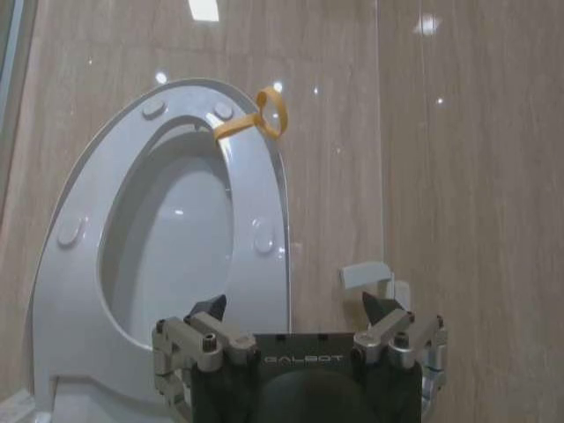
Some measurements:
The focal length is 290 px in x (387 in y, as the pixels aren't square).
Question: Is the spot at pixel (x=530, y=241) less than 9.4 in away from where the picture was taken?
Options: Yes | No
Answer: No

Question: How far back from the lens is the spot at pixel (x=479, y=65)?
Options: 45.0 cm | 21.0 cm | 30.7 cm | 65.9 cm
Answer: 45.0 cm

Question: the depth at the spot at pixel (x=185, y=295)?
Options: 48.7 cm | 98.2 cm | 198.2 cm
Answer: 48.7 cm

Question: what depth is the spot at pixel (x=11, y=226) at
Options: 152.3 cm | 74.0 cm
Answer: 74.0 cm

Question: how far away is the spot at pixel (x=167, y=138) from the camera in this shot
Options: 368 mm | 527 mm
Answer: 527 mm

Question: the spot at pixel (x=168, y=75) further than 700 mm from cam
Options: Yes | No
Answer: Yes

